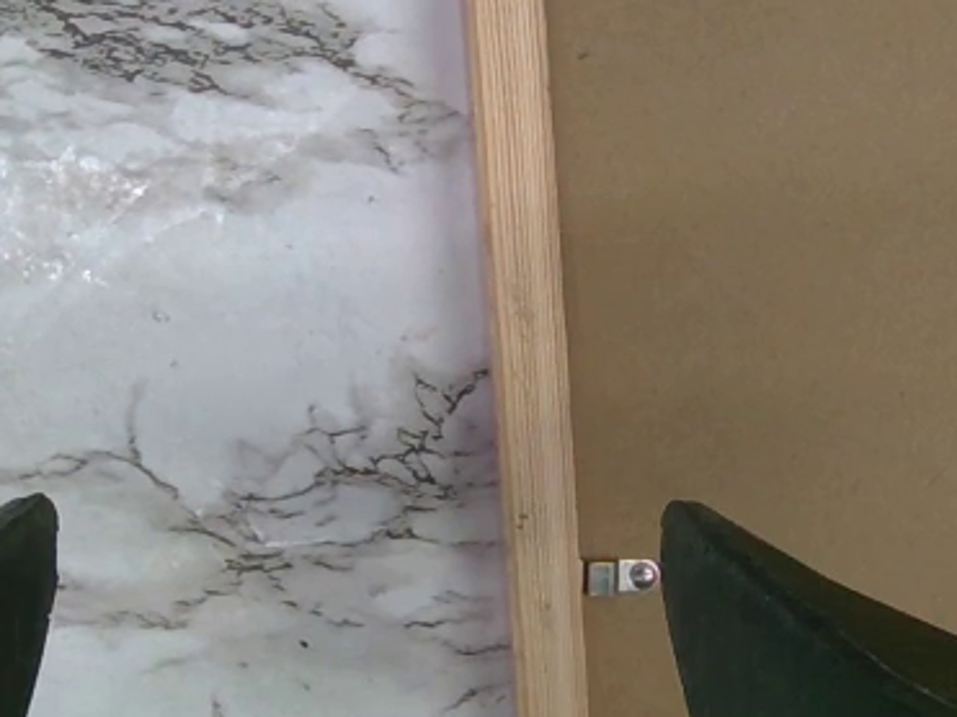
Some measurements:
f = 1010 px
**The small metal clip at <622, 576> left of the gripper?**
No

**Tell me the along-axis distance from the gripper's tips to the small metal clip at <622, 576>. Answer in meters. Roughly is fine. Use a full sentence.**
The approach depth from the fingertips to the small metal clip at <622, 576> is about 0.03 meters.

